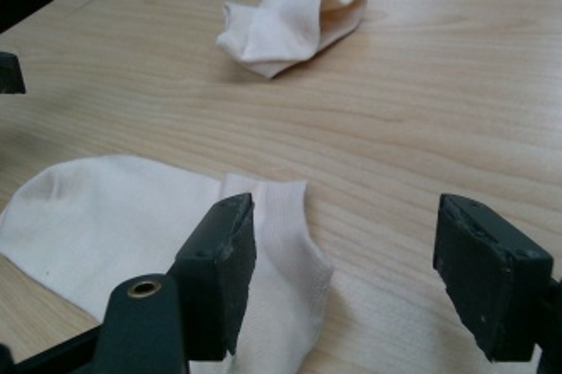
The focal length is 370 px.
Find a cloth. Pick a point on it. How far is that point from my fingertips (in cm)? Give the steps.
Where the fingertips would meet: at (345, 222), depth ~ 11.2 cm
Cloth: at (275, 34), depth ~ 22.2 cm
Forward = object depth - fingertip depth = 22.2 - 11.2 = 11.0 cm
Right of the fingertips ~ -3.3 cm
Down from the fingertips ~ -10.8 cm
Straight-line distance = sqrt(forward**2 + right**2 + down**2) = sqrt(11.0**2 + (-3.3)**2 + (-10.8)**2) = 15.8 cm
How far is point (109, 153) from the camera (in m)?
0.218
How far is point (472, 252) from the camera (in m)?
0.079
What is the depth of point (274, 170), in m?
0.177
